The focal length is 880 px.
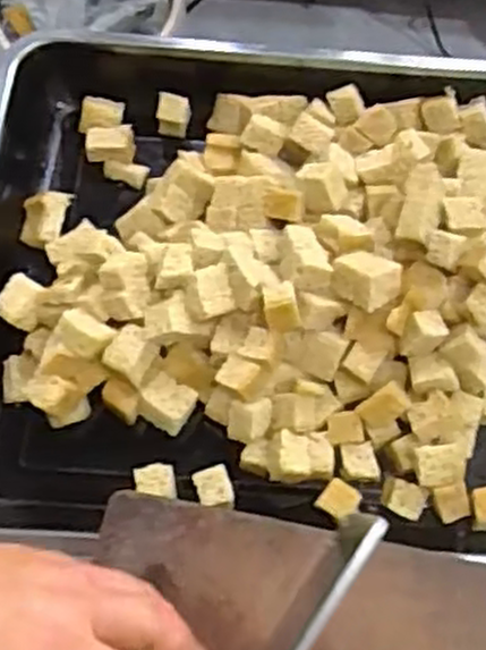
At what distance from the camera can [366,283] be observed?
592 mm

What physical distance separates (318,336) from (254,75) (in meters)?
0.234

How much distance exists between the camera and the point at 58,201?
69.4cm

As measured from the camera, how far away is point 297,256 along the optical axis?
594mm

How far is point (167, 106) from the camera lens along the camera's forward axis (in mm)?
713

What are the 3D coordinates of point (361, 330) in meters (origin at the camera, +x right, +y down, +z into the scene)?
(0.084, 0.003, 0.611)

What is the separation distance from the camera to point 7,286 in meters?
0.639

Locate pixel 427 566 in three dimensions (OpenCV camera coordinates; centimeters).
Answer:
(10.8, 13.9, 51.6)

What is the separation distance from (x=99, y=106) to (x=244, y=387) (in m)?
0.284

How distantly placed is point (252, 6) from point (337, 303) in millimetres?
1105

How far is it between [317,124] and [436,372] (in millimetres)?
220

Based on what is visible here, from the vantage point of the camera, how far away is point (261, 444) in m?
0.617

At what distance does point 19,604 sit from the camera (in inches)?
16.70

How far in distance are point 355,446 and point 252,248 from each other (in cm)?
15.7

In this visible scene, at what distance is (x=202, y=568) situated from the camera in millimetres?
521

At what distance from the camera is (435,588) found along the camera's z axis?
509 millimetres

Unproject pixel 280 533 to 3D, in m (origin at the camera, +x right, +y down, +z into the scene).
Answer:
(0.023, 0.120, 0.524)
